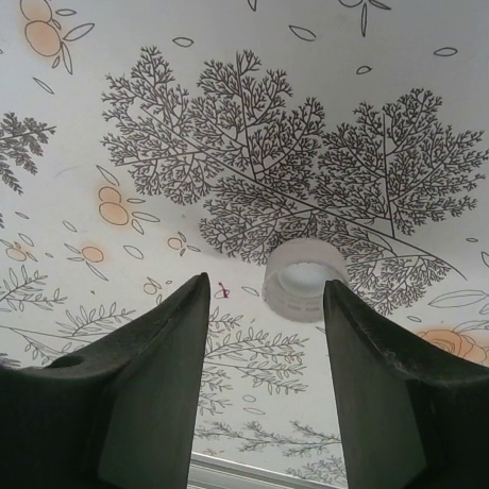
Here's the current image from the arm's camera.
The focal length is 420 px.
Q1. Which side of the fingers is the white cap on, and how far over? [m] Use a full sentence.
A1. The off-center distance of the white cap from the gripper centerline is 0.012 m right.

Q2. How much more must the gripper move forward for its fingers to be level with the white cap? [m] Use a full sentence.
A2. The gripper's remaining advance to be level with the white cap is 0.005 m.

